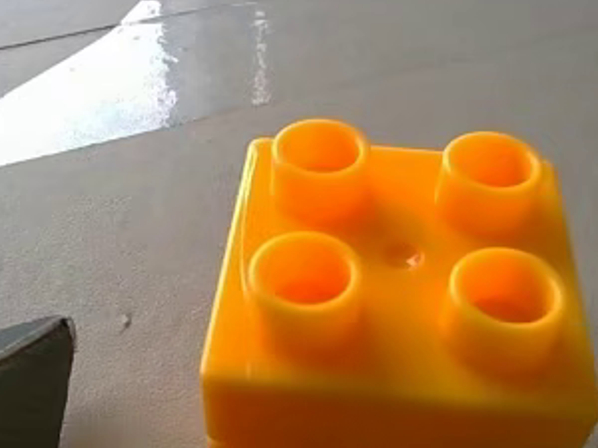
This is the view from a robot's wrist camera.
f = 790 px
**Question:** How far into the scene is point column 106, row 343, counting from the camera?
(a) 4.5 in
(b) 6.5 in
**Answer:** a

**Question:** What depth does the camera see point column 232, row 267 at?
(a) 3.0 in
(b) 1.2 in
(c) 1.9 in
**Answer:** a

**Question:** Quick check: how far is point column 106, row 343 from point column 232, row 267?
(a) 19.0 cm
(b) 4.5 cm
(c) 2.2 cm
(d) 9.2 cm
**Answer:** b

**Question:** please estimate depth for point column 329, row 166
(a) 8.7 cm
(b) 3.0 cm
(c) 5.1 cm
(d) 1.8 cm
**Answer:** a

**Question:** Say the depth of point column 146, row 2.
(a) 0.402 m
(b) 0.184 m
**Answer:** b

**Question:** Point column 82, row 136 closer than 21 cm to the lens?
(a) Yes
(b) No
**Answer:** a

